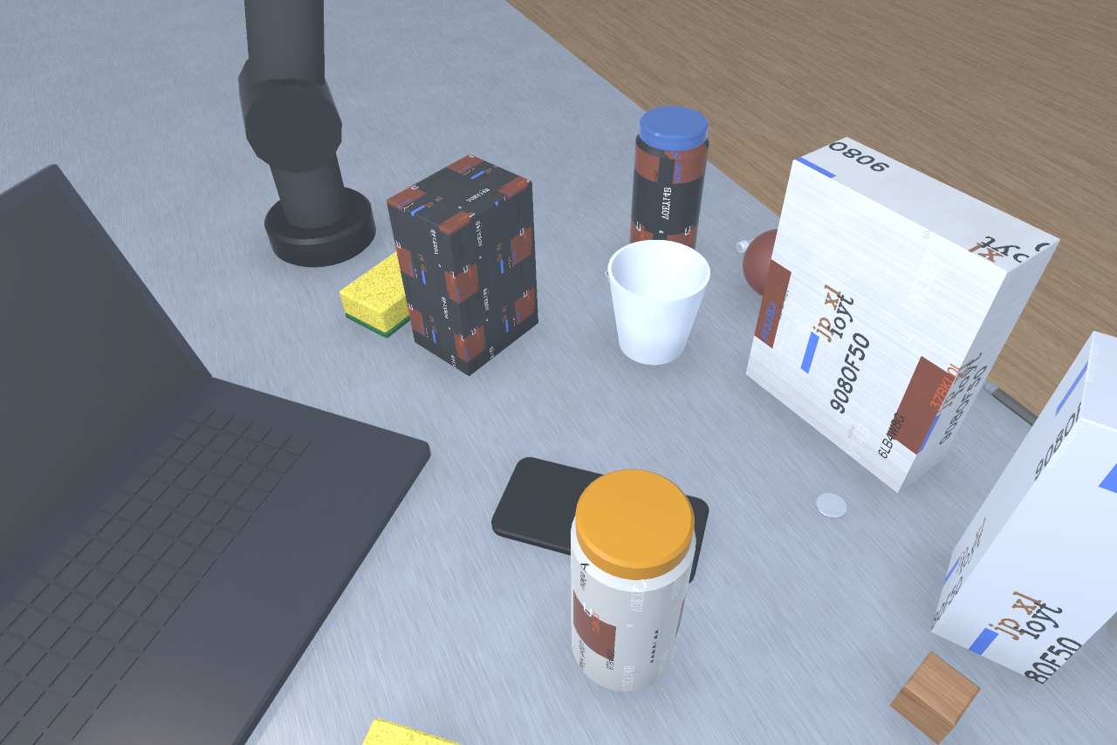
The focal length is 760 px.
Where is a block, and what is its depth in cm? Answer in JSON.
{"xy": [935, 697], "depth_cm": 43.5}
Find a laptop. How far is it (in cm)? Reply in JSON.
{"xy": [156, 504], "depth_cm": 56.4}
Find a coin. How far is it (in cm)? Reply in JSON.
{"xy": [831, 505], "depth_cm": 56.6}
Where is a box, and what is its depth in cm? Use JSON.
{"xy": [1045, 533], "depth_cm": 39.9}
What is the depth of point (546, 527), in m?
0.549
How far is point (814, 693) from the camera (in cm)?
46.9
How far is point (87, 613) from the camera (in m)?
0.501
